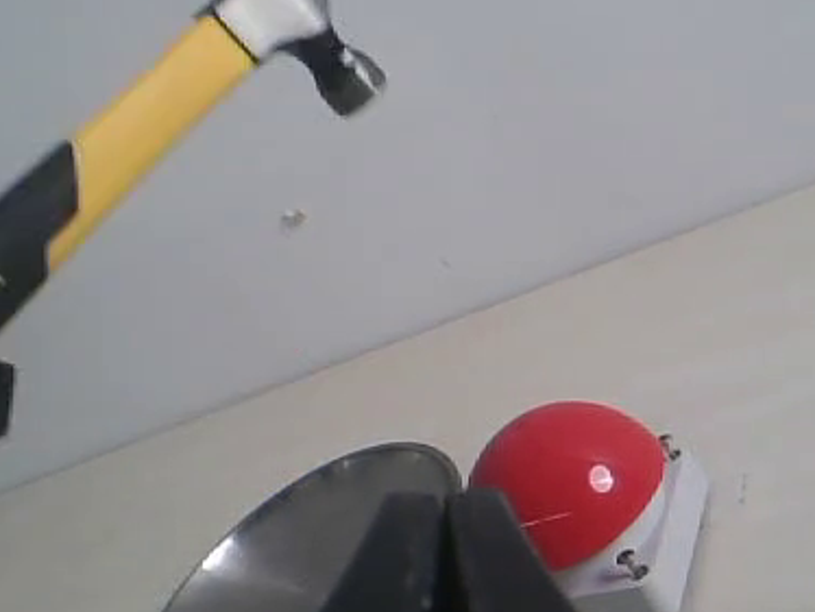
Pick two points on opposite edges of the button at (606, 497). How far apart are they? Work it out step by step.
True span ≈ 9.4 cm
Edge pixels: (532, 408), (685, 592)
Span in the image = √((685 - 532)² + (592 - 408)²) = 239 px
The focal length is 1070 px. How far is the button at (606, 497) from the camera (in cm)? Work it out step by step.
Distance from the camera = focal length · true span / span in the image = 1070 · 9.4 / 239 = 42.1 cm
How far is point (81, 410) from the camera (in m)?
0.919
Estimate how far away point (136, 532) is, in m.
0.777
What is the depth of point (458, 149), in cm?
69.5
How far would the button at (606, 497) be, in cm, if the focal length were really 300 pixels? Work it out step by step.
Distance from the camera = focal length · true span / span in the image = 300 · 9.4 / 239 = 11.8 cm
